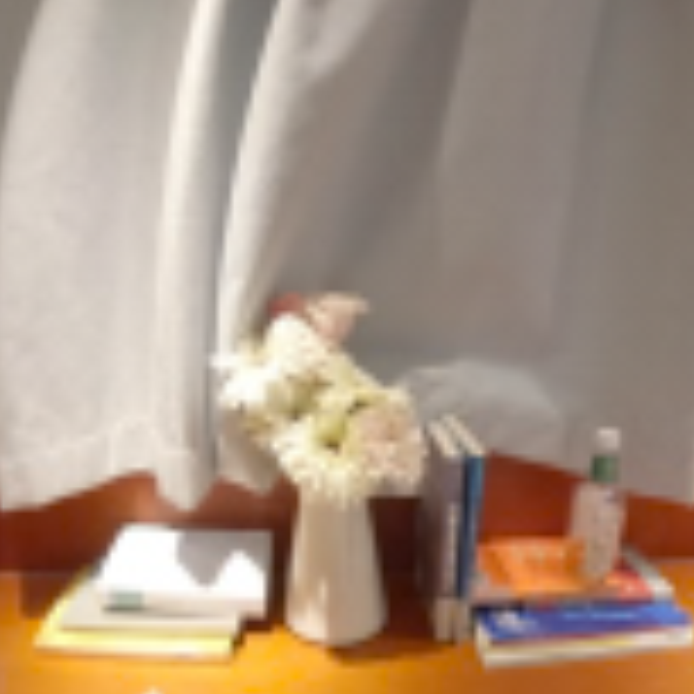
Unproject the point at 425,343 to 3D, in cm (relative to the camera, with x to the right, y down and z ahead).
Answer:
(10.2, -0.6, 78.6)

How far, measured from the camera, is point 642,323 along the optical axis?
0.703 metres

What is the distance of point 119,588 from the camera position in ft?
2.152

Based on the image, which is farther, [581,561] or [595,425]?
[595,425]

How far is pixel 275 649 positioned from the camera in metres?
0.634

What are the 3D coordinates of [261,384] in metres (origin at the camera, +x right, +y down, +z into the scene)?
(-0.084, 0.034, 0.585)

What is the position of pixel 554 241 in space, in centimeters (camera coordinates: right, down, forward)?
(26.8, -15.2, 76.1)

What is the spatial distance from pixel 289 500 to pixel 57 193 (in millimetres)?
519

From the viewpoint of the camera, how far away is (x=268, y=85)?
0.584m

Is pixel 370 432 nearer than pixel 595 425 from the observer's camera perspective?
Yes

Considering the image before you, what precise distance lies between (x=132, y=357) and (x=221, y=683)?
42.5cm

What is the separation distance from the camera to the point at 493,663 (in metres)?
0.590

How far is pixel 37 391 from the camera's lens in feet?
2.151

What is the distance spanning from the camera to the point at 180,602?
654 mm

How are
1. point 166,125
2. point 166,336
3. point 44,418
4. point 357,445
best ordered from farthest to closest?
1. point 166,125
2. point 44,418
3. point 166,336
4. point 357,445

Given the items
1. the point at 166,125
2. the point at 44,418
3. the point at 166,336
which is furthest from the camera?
the point at 166,125

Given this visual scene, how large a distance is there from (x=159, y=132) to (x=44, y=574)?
667 mm

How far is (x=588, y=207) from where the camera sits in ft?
2.461

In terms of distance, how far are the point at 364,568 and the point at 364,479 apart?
16.1 cm

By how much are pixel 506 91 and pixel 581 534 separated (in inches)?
22.86

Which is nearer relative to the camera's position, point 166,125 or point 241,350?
point 241,350

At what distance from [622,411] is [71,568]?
844 millimetres

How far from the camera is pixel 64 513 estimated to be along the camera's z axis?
80.9cm
